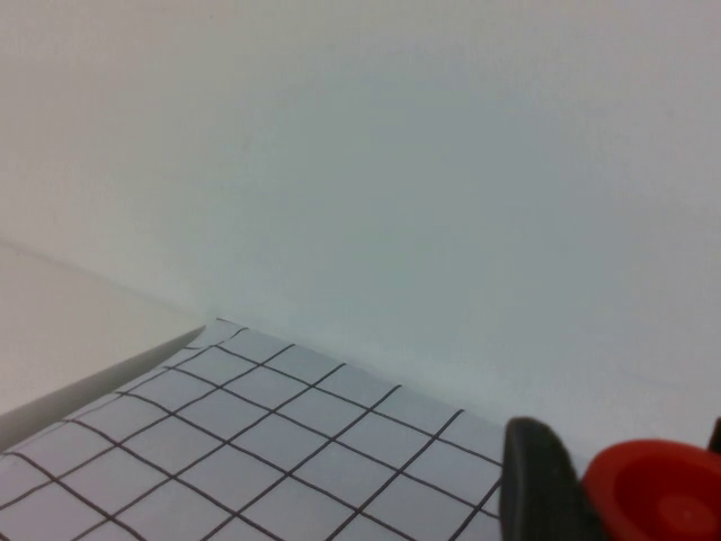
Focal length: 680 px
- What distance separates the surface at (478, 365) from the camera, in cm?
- 41.0 cm
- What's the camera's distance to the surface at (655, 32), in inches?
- 11.9 in
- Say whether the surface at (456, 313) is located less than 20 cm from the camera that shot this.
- nope
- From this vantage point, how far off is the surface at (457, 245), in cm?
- 39.4 cm
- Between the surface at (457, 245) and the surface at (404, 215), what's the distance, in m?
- 0.037 m
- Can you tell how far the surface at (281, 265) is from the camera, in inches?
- 18.9 in
